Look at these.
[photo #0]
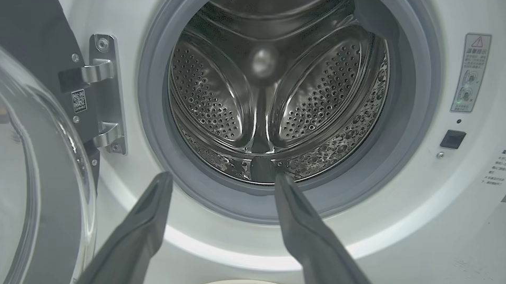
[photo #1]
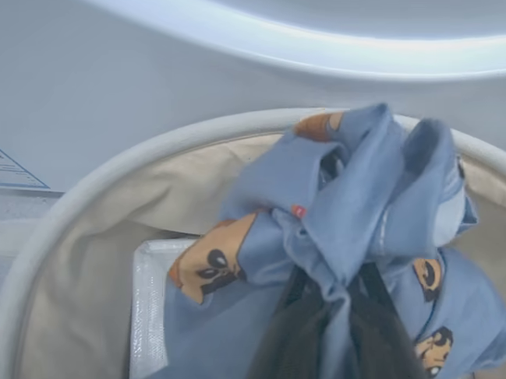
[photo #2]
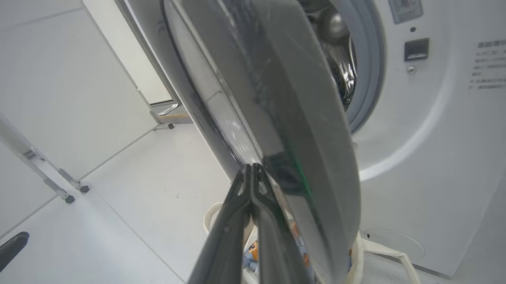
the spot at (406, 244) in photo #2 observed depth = 14in
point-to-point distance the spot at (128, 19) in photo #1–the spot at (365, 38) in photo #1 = 4in
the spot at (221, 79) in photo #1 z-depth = 8in
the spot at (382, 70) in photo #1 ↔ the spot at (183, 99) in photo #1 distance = 4in
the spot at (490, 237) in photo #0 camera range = 36in
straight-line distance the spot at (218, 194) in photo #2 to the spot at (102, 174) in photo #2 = 58in
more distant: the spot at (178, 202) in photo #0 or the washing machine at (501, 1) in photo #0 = The spot at (178, 202) in photo #0
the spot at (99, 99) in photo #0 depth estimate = 11in
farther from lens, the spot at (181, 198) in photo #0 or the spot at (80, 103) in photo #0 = The spot at (181, 198) in photo #0
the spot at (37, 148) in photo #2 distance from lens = 60in
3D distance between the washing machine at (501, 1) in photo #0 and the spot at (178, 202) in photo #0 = 16in
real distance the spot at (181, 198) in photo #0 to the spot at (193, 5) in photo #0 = 10in
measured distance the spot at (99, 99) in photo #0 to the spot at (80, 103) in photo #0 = 2in
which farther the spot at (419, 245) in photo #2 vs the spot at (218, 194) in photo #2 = The spot at (218, 194) in photo #2
